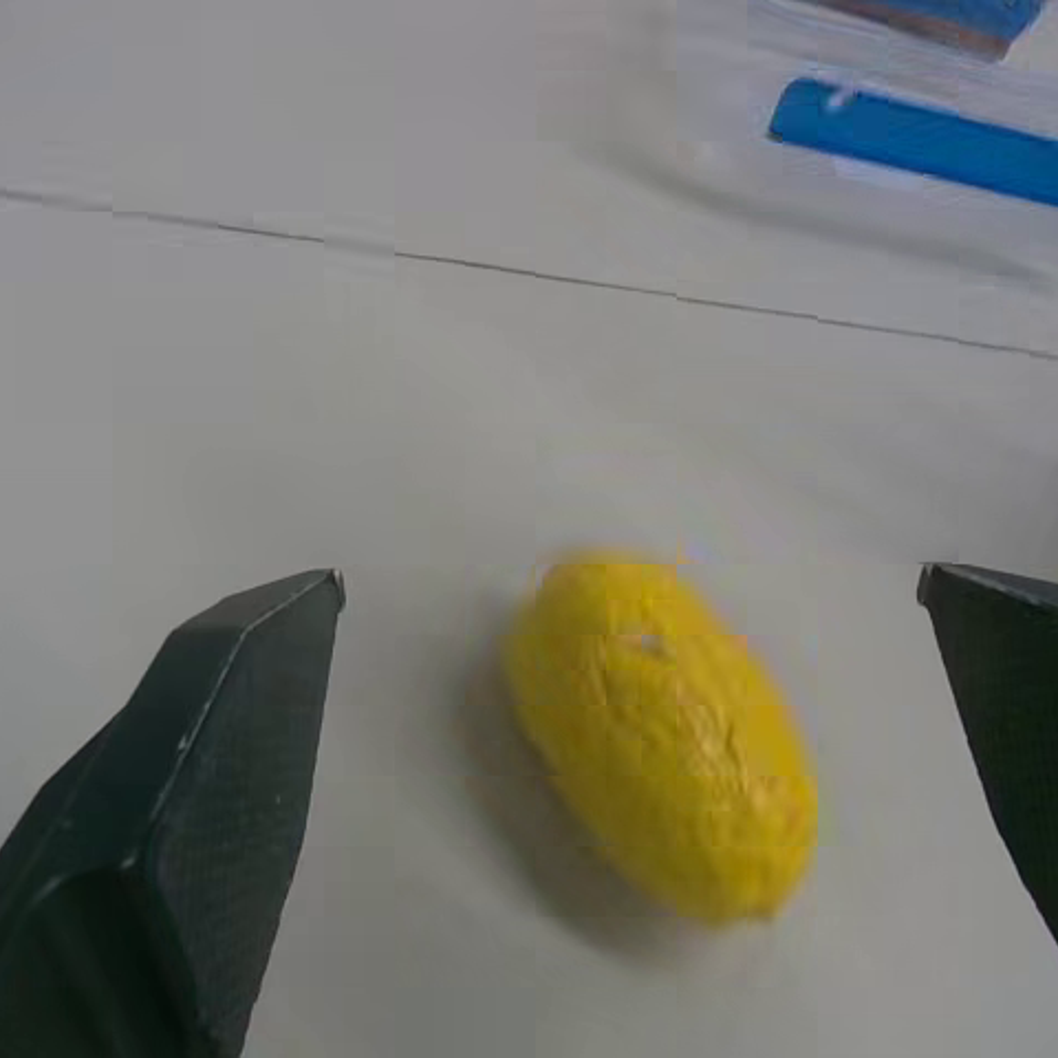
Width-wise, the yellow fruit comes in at 42 mm.
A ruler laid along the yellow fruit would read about 70 mm.
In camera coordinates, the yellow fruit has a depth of 145 mm.
